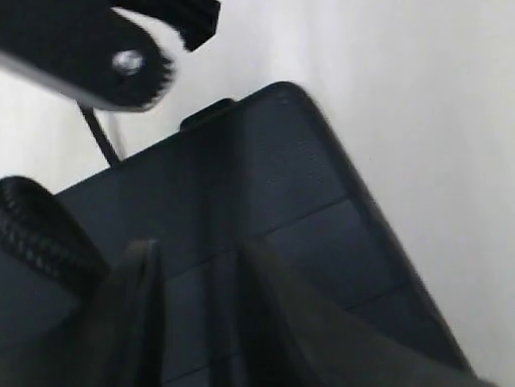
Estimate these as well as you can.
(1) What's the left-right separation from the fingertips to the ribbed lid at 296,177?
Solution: Right 43 mm
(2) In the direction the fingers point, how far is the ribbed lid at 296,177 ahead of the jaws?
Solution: 98 mm
